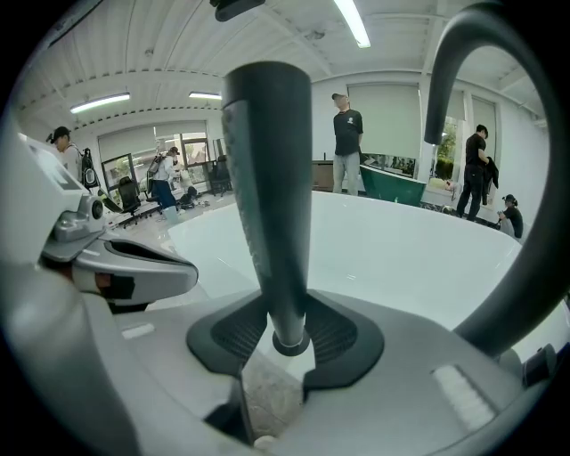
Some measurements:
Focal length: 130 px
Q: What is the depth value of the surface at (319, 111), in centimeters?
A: 250.1 cm
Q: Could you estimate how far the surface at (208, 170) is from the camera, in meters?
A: 3.513 m
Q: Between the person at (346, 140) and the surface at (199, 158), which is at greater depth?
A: the surface at (199, 158)
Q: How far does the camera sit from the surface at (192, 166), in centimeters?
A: 375.9 cm
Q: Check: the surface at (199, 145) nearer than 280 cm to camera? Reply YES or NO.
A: NO
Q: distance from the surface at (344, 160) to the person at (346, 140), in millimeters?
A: 280 mm
